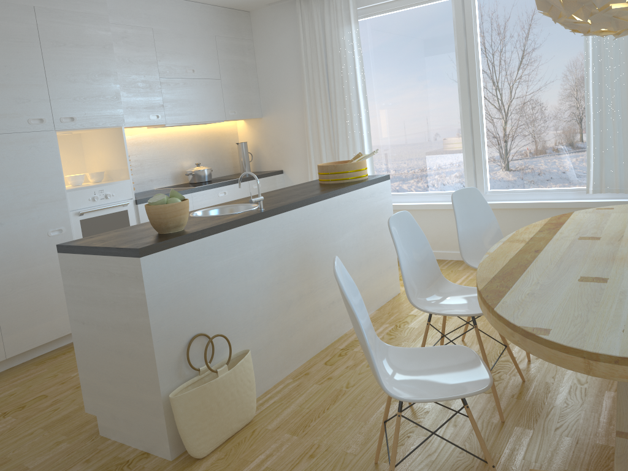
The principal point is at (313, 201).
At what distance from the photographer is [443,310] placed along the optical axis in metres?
2.54

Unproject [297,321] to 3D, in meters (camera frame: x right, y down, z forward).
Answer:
(-0.10, 0.70, 3.15)

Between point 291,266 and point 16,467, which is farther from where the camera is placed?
point 291,266

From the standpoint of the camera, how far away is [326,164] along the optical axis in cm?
427

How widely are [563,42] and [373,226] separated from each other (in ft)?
7.23

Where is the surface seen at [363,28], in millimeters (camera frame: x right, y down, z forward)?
(491, -1697, 5332)

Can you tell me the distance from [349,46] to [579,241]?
3.42m

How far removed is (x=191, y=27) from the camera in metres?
5.22

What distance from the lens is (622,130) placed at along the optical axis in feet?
13.5

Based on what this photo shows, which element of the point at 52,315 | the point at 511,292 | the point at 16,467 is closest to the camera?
the point at 511,292

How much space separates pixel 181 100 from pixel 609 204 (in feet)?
12.4

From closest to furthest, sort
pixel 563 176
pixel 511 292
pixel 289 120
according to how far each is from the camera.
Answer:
pixel 511 292
pixel 563 176
pixel 289 120

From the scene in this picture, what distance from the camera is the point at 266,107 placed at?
19.8 feet

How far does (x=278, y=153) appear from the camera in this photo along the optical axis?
605cm

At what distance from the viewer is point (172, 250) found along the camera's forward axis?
2.39 metres

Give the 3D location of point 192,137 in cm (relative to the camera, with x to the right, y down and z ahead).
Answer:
(-128, -68, 573)

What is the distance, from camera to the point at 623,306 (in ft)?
5.38

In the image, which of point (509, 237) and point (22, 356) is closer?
point (509, 237)

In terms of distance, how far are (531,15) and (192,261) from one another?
3586mm

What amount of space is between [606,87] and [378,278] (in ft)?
7.40

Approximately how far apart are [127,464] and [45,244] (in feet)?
6.36

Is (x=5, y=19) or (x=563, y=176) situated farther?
(x=563, y=176)

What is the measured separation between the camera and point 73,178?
13.9ft
